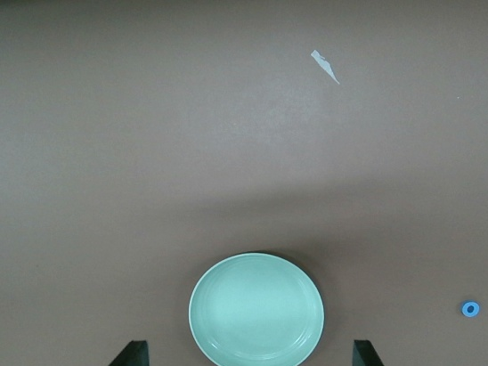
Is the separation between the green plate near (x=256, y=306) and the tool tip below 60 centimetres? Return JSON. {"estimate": true}
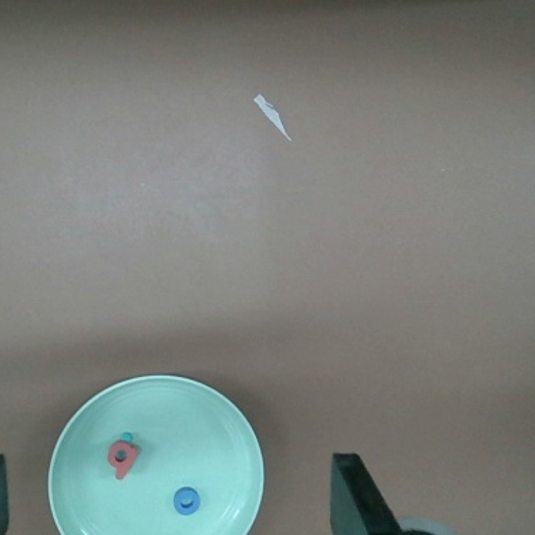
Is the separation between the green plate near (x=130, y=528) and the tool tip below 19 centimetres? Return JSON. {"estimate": false}
